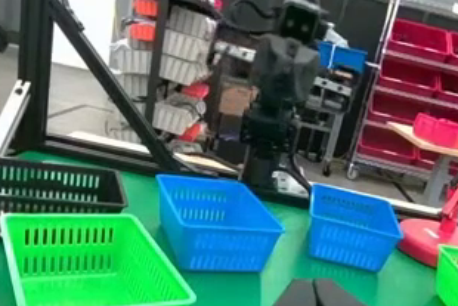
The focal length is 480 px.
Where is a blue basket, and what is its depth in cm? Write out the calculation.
Position in the image: (355, 235)
Endpoints: (311, 219), (399, 240)
Apparent size = √((399 − 311)² + (240 − 219)²) = 90 px
Real size ≈ 10.5 cm
Depth = focal length × real size ÷ apparent size = 480 × 10.5 ÷ 90 = 56.0 cm
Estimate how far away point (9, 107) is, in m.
0.682
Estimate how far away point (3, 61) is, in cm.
529.4
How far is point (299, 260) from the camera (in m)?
0.569
